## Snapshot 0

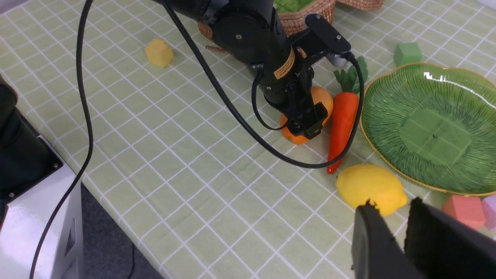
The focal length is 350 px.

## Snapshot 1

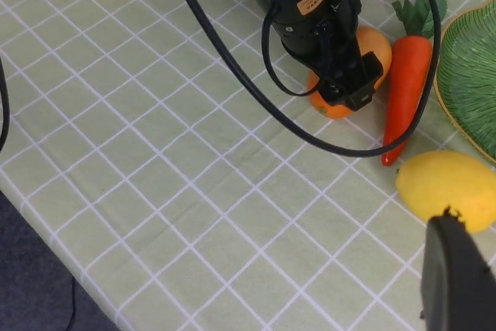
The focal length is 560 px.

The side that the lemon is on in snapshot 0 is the right.
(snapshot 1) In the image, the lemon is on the right.
